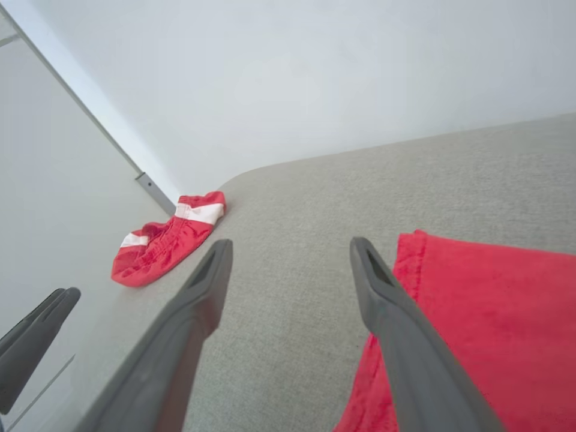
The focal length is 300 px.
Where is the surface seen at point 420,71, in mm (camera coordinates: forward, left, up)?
(486, -219, 238)

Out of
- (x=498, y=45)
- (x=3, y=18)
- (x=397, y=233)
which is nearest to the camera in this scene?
(x=397, y=233)

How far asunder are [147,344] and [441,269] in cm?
16.9

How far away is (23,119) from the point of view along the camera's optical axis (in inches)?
35.33

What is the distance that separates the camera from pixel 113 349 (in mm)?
390

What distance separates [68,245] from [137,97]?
0.520 meters

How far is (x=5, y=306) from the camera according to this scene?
83.7 centimetres

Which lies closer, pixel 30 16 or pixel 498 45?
pixel 498 45

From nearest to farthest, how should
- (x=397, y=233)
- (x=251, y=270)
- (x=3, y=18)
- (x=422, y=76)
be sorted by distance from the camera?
(x=397, y=233) < (x=251, y=270) < (x=422, y=76) < (x=3, y=18)

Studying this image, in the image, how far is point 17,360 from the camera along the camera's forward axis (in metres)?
0.177

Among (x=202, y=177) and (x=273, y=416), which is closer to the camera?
(x=273, y=416)

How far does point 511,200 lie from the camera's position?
230 mm

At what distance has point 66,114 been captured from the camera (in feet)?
3.189

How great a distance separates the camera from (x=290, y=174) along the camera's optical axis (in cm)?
50.4

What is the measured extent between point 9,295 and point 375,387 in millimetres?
1110

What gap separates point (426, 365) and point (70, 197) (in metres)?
1.164

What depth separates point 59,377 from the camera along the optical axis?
2.994ft

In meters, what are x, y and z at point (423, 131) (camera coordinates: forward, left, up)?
(0.544, -0.252, 0.158)

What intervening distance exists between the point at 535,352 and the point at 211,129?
85.8cm

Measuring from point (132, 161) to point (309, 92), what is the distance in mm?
781

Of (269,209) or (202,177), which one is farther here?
(202,177)

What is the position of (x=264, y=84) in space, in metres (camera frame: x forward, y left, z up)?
(0.667, 0.050, 0.288)

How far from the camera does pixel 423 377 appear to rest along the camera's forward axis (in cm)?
5.9
